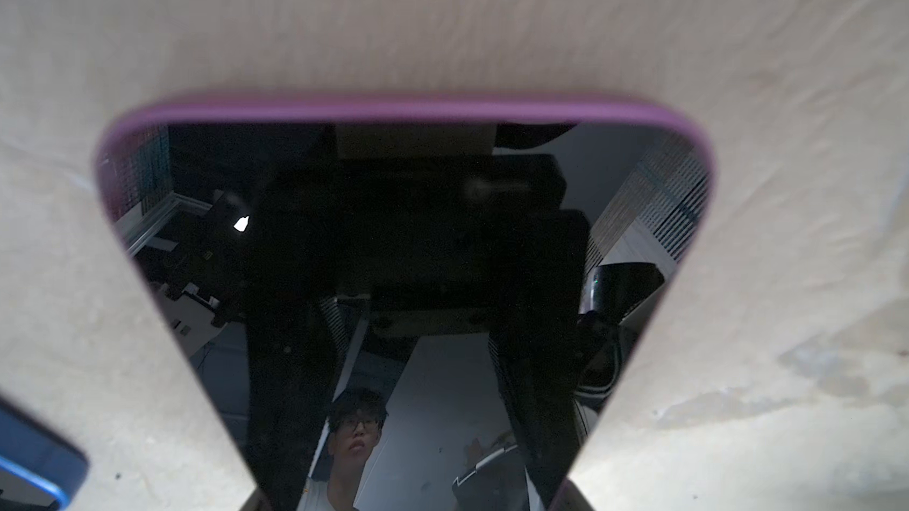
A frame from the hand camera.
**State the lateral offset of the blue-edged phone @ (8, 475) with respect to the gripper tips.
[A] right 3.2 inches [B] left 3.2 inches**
[B]

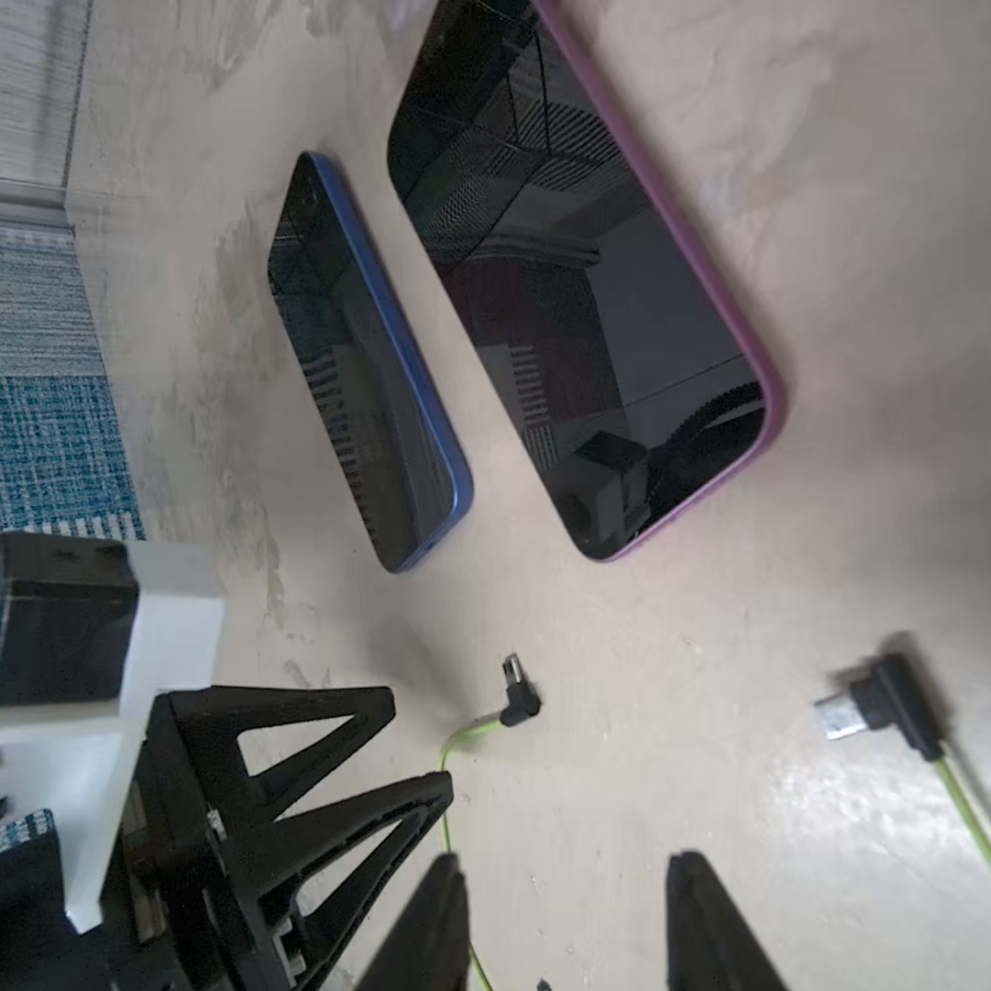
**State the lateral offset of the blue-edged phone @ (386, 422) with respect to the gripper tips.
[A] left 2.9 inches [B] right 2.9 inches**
[A]

